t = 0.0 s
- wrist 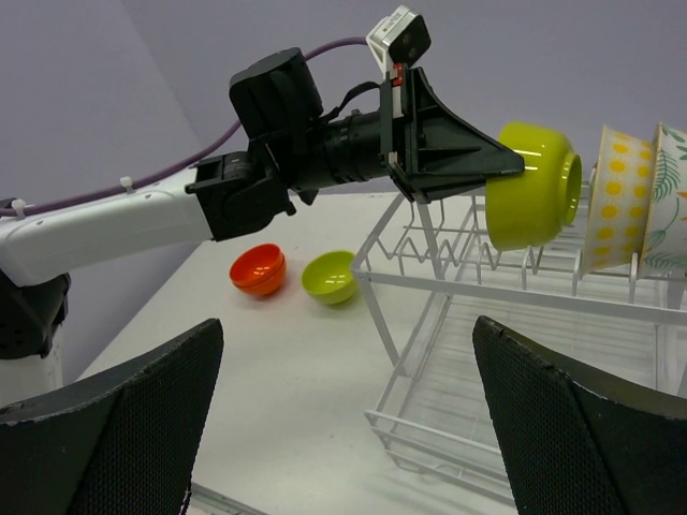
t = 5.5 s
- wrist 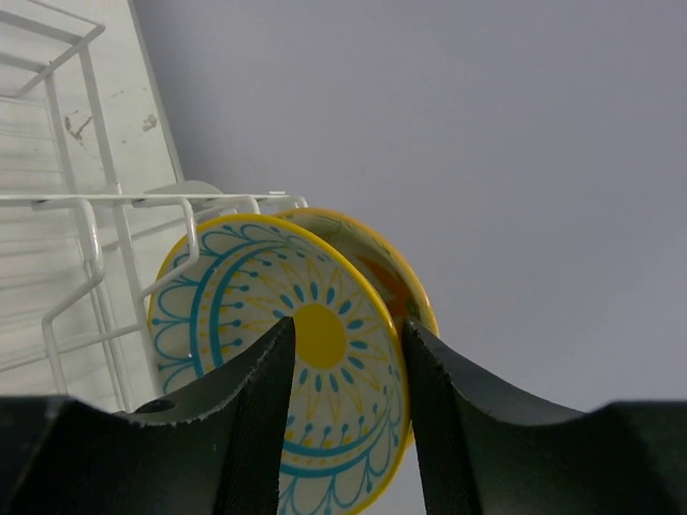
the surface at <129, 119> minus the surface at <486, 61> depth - 7.3 cm
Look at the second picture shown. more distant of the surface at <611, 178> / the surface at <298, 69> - the surface at <298, 69>
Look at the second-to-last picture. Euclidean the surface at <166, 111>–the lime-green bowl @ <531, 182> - 100.4 cm
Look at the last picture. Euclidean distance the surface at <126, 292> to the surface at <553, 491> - 42.8 cm
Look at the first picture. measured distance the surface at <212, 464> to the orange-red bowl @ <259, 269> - 37.9 cm
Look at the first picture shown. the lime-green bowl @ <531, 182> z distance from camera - 31.8 cm
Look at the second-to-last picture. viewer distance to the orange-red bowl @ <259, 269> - 85.7 cm
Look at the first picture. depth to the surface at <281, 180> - 38.0 cm
